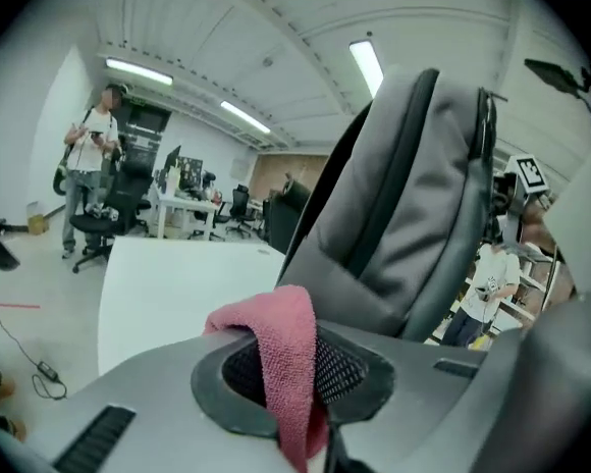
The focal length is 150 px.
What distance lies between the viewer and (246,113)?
2634 millimetres

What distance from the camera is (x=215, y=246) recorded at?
0.55 m

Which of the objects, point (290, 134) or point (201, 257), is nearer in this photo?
point (201, 257)

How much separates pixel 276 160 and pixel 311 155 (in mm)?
1255

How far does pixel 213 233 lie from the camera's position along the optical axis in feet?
9.15

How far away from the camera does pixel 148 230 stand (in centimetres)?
191.3

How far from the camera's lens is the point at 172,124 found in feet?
9.65

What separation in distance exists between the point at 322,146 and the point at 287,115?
1.22 metres

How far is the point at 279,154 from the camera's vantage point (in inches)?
181.20

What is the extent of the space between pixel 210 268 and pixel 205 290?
0.347 feet

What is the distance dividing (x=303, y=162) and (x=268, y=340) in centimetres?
452.1

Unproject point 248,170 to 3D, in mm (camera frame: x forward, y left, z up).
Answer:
(4956, 1595, 2257)

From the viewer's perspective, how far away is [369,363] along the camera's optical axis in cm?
6.9

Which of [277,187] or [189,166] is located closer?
[189,166]

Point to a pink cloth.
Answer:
(285, 321)

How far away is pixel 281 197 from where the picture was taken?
0.84 meters

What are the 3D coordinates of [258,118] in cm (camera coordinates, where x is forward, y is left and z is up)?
(313.4, 85.1, 279.2)
